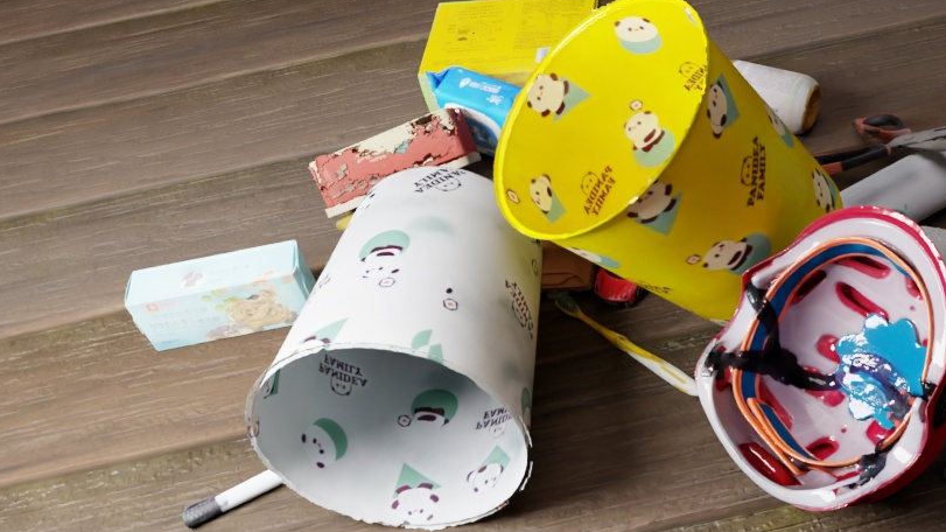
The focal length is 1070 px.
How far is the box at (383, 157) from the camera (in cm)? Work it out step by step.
Opposite edges: (319, 191), (469, 130)
True span ≈ 17.5 cm
Span in pixels = √((469 − 319)² + (191 − 130)²) = 162 px
Depth = focal length × true span / span in pixels = 1070 × 17.5 / 162 = 115.6 cm
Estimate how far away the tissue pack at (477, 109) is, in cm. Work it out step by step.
Opposite edges: (426, 74), (511, 108)
True span ≈ 10.5 cm
Span in pixels = √((511 − 426)² + (108 − 74)²) = 92 px
Depth = focal length × true span / span in pixels = 1070 × 10.5 / 92 = 122.1 cm
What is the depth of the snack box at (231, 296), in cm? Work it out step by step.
Opposite edges: (129, 314), (314, 279)
True span ≈ 19.2 cm
Span in pixels = √((314 − 129)² + (314 − 279)²) = 188 px
Depth = focal length × true span / span in pixels = 1070 × 19.2 / 188 = 109.3 cm
